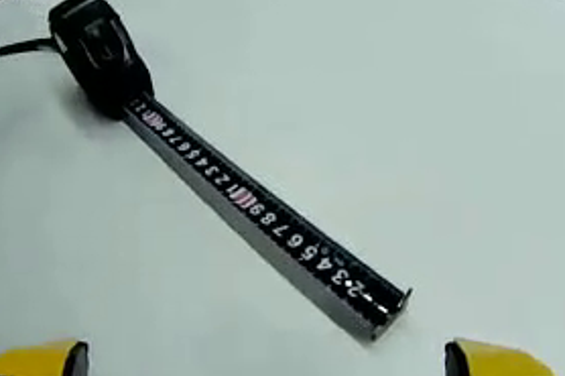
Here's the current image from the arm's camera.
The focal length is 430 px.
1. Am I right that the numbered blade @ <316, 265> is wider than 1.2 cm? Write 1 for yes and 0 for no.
1
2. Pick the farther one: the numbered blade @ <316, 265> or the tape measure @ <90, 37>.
the tape measure
